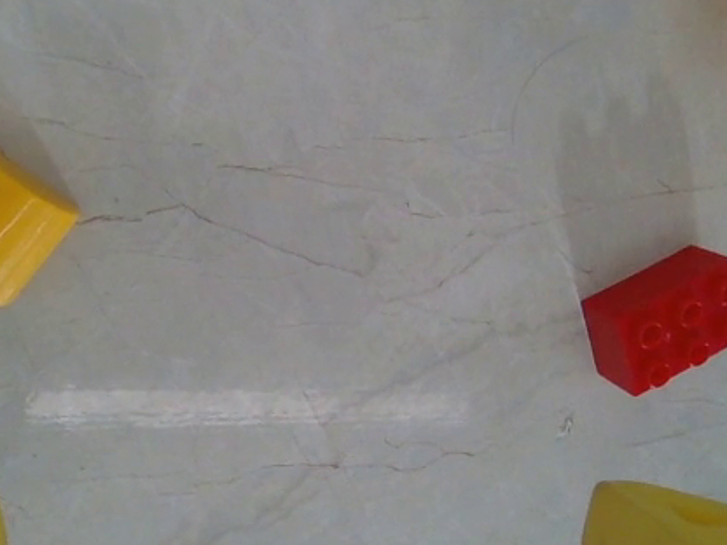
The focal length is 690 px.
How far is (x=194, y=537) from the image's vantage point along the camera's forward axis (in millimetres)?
221

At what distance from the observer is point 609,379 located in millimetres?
254

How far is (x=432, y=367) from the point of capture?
9.21 inches

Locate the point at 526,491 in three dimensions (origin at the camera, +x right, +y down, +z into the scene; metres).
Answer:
(0.060, 0.082, 0.266)

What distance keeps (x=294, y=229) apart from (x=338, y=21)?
0.197ft

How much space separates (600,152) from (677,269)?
5.0 centimetres

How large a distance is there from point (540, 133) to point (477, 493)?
130 mm

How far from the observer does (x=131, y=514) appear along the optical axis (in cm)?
21.1

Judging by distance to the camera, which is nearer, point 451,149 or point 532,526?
point 451,149

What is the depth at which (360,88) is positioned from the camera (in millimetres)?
197

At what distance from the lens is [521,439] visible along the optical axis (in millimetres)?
257

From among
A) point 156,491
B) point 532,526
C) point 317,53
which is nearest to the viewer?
point 317,53

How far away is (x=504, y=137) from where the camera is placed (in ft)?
0.72

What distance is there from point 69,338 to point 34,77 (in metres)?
0.07

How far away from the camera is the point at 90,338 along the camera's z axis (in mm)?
190

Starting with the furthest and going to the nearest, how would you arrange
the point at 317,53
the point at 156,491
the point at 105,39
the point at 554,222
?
the point at 554,222 → the point at 156,491 → the point at 317,53 → the point at 105,39

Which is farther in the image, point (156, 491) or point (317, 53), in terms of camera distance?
point (156, 491)

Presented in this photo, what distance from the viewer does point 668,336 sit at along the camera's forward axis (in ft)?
0.78

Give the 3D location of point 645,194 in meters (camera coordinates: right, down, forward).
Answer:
(0.095, -0.027, 0.244)

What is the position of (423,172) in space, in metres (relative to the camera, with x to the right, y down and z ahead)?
(0.018, -0.031, 0.212)

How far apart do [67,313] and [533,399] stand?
0.532ft

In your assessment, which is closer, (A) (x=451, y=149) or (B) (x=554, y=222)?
(A) (x=451, y=149)

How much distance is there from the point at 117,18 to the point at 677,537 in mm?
162
